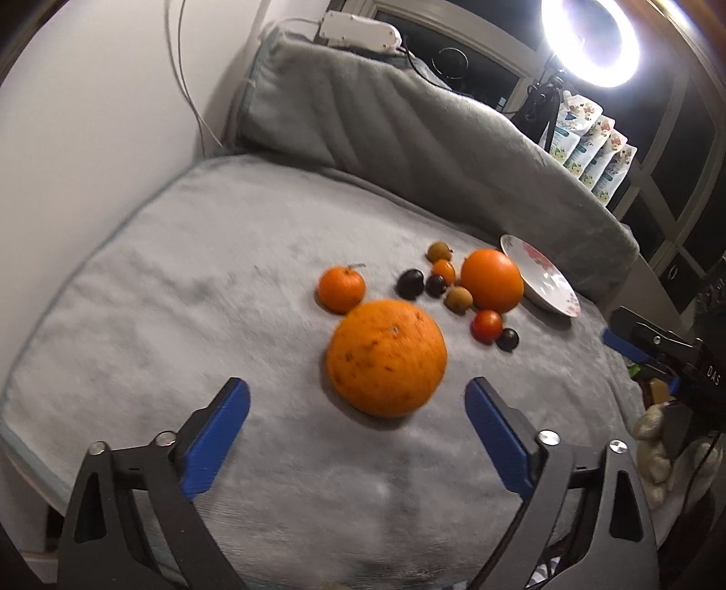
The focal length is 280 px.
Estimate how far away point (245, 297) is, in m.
0.190
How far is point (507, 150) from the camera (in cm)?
31.4
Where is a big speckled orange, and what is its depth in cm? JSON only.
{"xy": [386, 358], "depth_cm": 14.1}
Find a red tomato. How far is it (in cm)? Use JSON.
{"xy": [487, 325], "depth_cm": 24.1}
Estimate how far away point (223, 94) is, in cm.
27.7
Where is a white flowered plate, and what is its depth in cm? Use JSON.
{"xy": [549, 282], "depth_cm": 40.5}
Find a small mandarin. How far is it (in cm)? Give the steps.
Location: (340, 289)
Endpoints: (314, 291), (366, 288)
Apparent span = sqrt((366 - 314)^2 + (291 - 288)^2) = 52 px
Real span: about 4.0 cm
Distance = focal length * real span / apparent span = 280 * 4.0 / 52 = 21.5 cm
